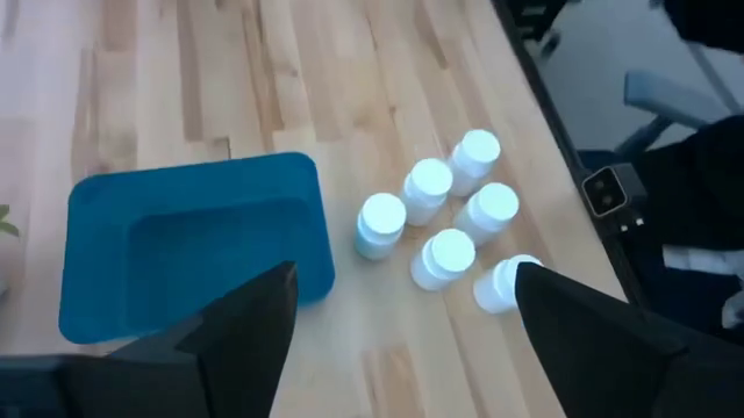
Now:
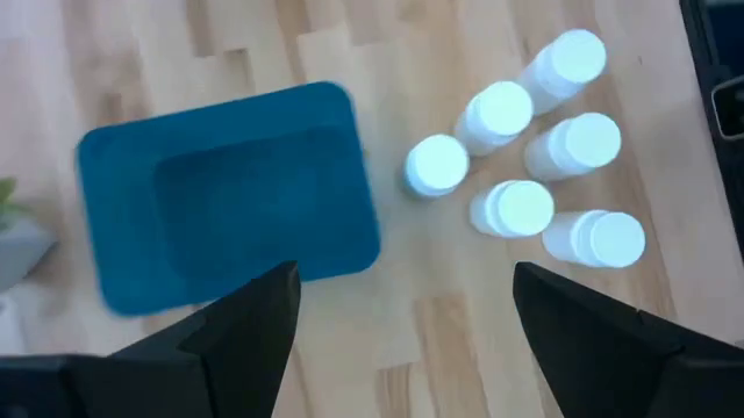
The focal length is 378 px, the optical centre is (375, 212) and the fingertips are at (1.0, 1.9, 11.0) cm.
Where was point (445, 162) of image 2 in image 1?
[389, 212]
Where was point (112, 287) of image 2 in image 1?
[68, 321]
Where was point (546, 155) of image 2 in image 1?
[467, 216]
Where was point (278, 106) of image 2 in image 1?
[253, 170]
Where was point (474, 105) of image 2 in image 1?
[409, 177]
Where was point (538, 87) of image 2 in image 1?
[458, 170]
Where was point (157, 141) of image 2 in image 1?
[143, 193]
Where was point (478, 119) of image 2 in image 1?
[413, 184]
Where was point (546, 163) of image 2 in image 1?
[468, 223]
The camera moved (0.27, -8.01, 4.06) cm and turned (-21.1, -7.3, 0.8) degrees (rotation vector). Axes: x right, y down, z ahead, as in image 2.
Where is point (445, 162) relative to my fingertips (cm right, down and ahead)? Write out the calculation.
Match in image 1: (389, 212)
Lens distortion: small
Corrected for the turn = (389, 212) rotated by (21.1, 7.3, -0.8) degrees = (440, 64)
Disparity in y = 64 - 162 = -98 px
Pixels from centre = 64 - 212 = -148 px
Depth = (focal length · move down - pixels from centre · move ahead) / disparity = (378 · (-8.01) - (-148) · 4.06) / (-98) = (-3027.78 - (-600.88)) / (-98) = -2426.9 / (-98) = 24.8 cm
Right of the camera = (x - centre x) · depth / focal length = (445 - 375) · 24.8 / 378 = 4.6 cm
Down from the camera = (y - centre y) · depth / focal length = (162 - 212) · 24.8 / 378 = -3.3 cm
Offset = (right, down, depth) - fingertips = (4.6, -3.3, 24.8) - (1.0, 1.9, 11.0) = (3.6, -5.2, 13.8) cm
Between the fingers? no
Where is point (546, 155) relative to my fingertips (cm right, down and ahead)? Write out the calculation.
Match in image 1: (467, 216)
Lens distortion: small
Corrected for the turn = (467, 216) rotated by (21.1, 7.3, -0.8) degrees = (528, 66)
Disparity in y = 66 - 155 = -89 px
Pixels from centre = 66 - 212 = -146 px
Depth = (focal length · move down - pixels from centre · move ahead) / disparity = (378 · (-8.01) - (-146) · 4.06) / (-89) = (-3027.78 - (-592.76)) / (-89) = -2435.02 / (-89) = 27.4 cm
Right of the camera = (x - centre x) · depth / focal length = (546 - 375) · 27.4 / 378 = 12.4 cm
Down from the camera = (y - centre y) · depth / focal length = (155 - 212) · 27.4 / 378 = -4.1 cm
Offset = (right, down, depth) - fingertips = (12.4, -4.1, 27.4) - (1.0, 1.9, 11.0) = (11.4, -6.0, 16.4) cm
Between the fingers? no
